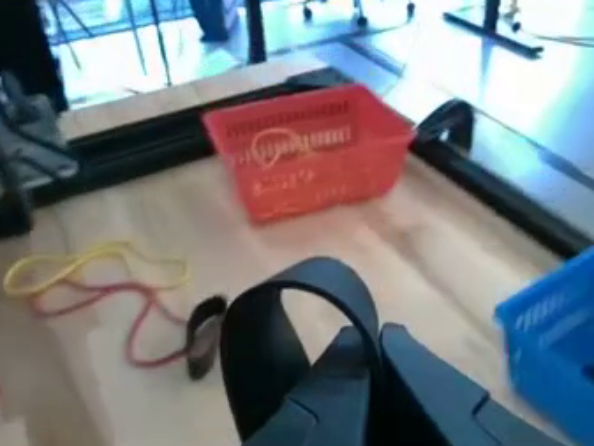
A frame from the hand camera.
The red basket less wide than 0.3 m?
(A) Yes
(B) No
(A)
